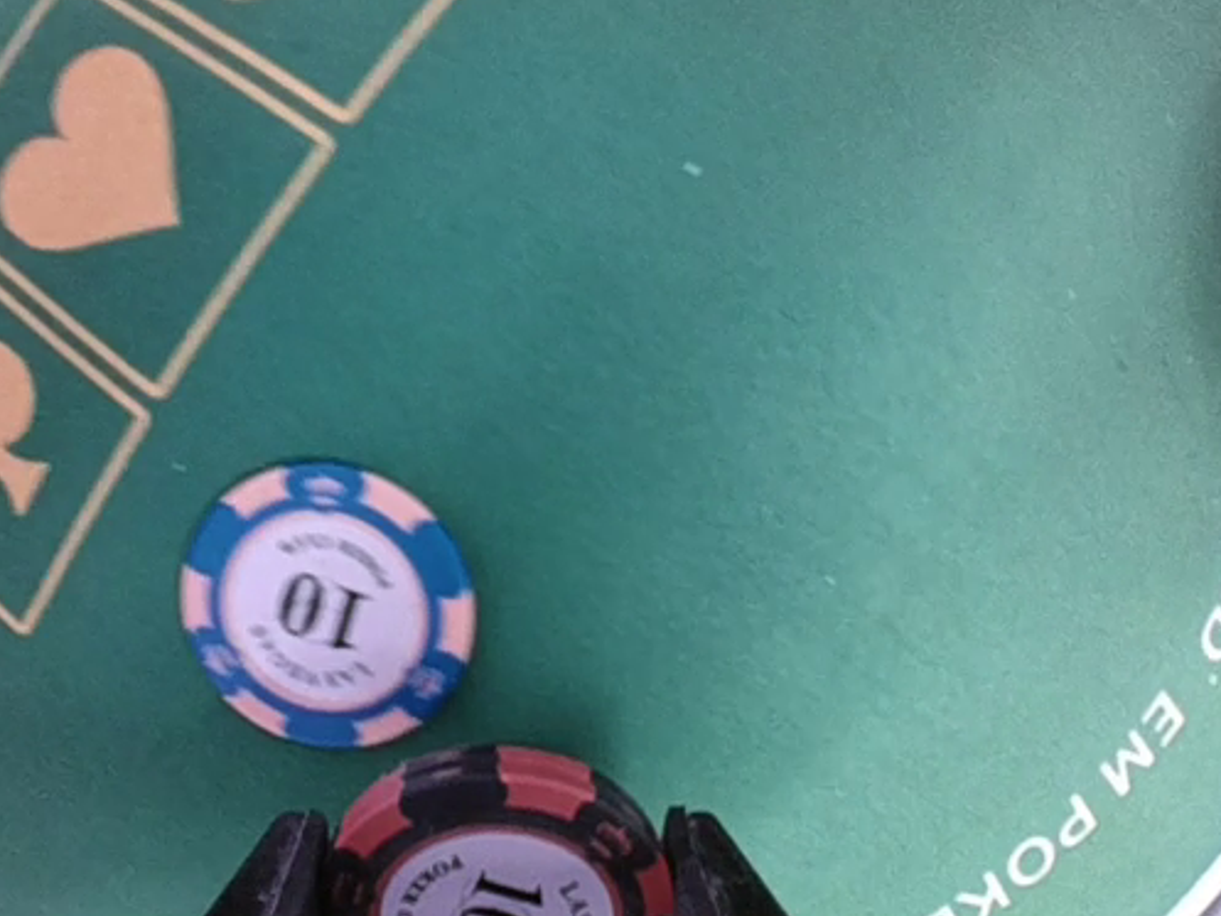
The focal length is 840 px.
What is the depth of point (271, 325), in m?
0.108
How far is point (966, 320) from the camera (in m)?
0.105
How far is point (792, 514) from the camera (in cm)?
10.8
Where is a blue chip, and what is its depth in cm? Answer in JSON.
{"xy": [330, 612], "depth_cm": 10.9}
